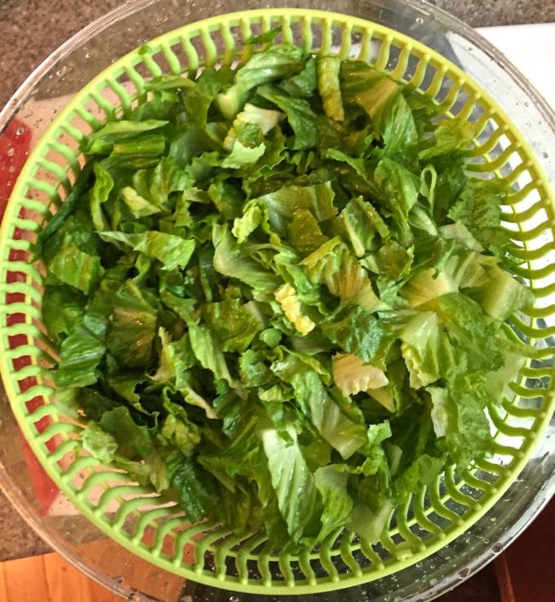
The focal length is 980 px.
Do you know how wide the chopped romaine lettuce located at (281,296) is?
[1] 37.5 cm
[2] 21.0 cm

[2]

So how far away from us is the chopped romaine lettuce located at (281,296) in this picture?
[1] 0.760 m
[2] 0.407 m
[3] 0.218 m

[2]

